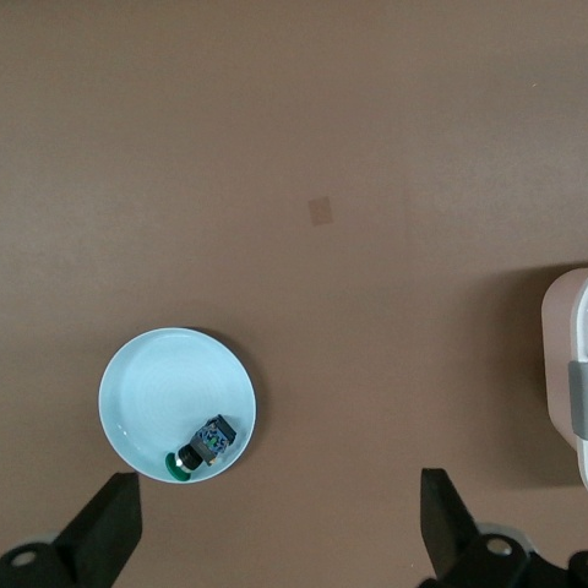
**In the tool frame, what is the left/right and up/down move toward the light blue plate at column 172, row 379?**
The gripper should go 6.2in to the left and 2.6in down.

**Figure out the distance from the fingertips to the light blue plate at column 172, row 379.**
The light blue plate at column 172, row 379 is 16.9in away.

